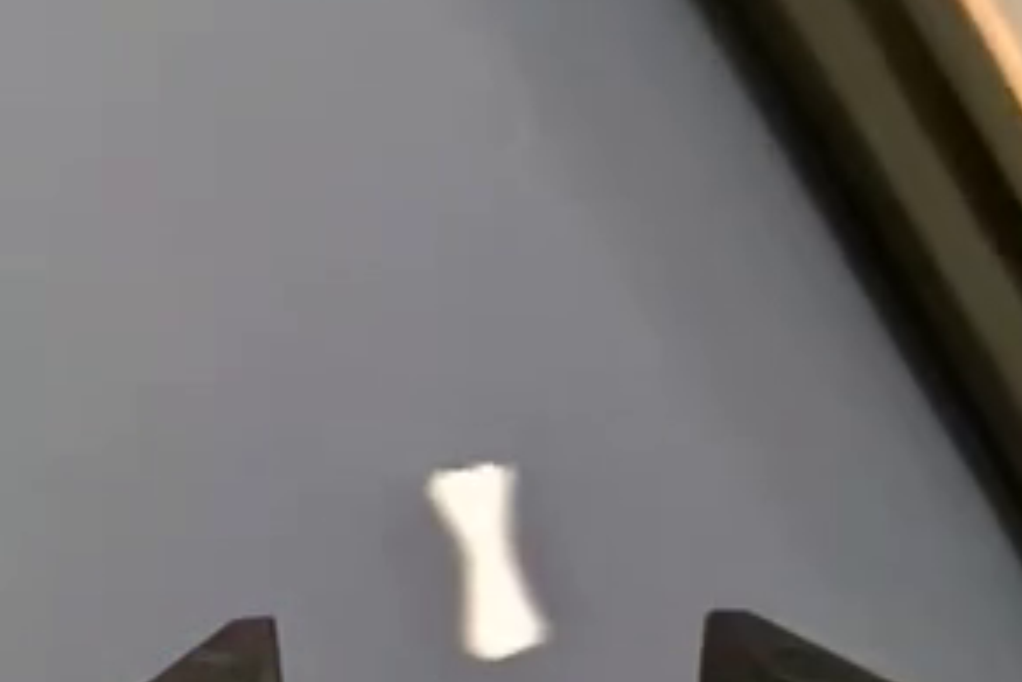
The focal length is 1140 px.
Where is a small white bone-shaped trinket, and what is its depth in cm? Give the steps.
Location: (481, 564)
Opposite edges: (469, 466), (507, 655)
Apparent size = √((507 − 469)² + (655 − 466)²) = 193 px
Real size ≈ 2.6 cm
Distance = focal length × real size ÷ apparent size = 1140 × 2.6 ÷ 193 = 15.4 cm
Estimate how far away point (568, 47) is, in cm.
15.3
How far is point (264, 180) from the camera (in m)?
0.15
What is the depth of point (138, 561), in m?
0.15
